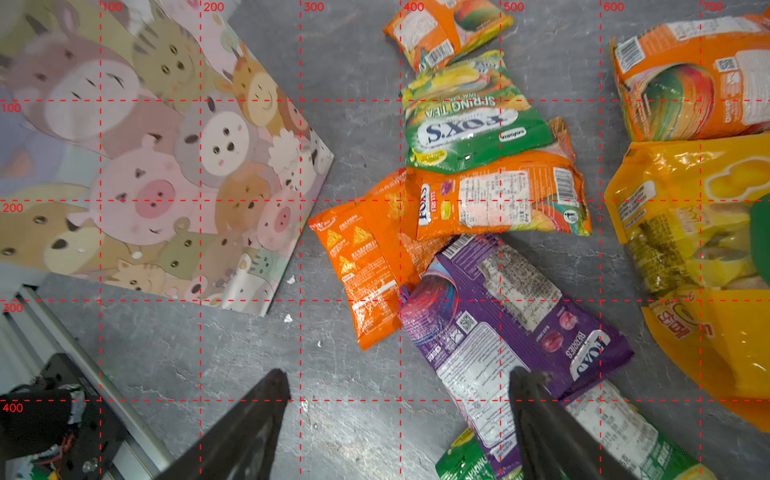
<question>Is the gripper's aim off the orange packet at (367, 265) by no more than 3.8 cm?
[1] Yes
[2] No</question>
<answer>[2] No</answer>
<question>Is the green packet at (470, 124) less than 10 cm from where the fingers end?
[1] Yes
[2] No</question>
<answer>[2] No</answer>
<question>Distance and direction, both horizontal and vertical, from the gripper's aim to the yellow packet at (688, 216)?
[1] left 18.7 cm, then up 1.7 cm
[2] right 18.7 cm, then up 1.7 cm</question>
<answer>[2] right 18.7 cm, then up 1.7 cm</answer>
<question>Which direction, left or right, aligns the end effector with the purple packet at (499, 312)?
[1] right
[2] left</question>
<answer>[1] right</answer>
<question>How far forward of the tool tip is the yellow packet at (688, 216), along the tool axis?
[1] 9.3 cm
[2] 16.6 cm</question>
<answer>[1] 9.3 cm</answer>
